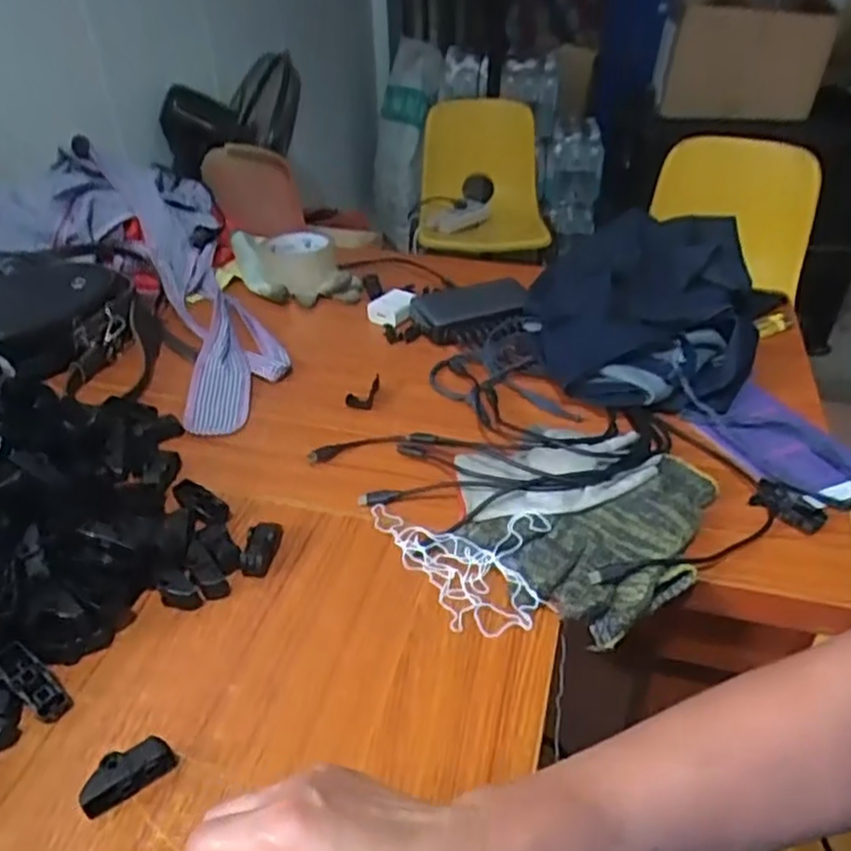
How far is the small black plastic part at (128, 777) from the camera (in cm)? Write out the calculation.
Endpoints: (79, 802), (170, 746)
Physical size ≈ 5.6 cm
Size in pixels = √((170 − 79)² + (802 − 746)²) = 107 px
Focal length ≈ 720 px
Depth = focal length × physical size ÷ size in pixels = 720 × 5.6 ÷ 107 = 37.7 cm
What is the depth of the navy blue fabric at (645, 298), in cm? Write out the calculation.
Endpoints: (525, 306), (764, 306)
Physical size ≈ 24.6 cm
Size in pixels = 764 − 525 = 239 px
Depth = focal length × physical size ÷ size in pixels = 720 × 24.6 ÷ 239 = 74.1 cm
